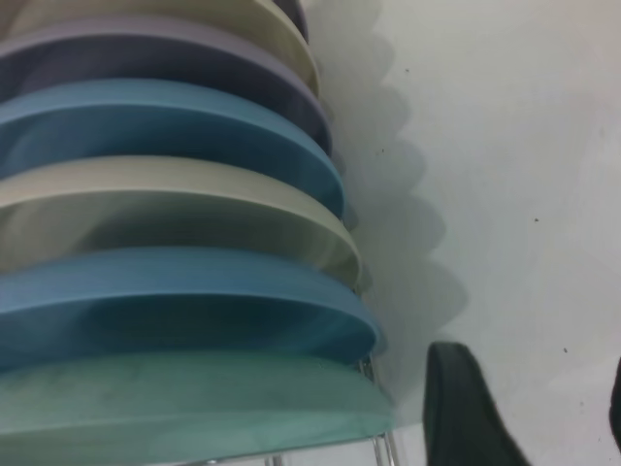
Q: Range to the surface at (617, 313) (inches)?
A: 9.8 inches
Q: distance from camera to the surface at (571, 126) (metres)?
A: 0.273 metres
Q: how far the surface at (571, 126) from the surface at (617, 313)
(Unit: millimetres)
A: 87 millimetres
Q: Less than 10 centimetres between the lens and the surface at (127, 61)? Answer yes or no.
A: No
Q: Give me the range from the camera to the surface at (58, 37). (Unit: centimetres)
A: 23.8 centimetres
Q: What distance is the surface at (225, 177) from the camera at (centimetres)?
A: 22.6 centimetres
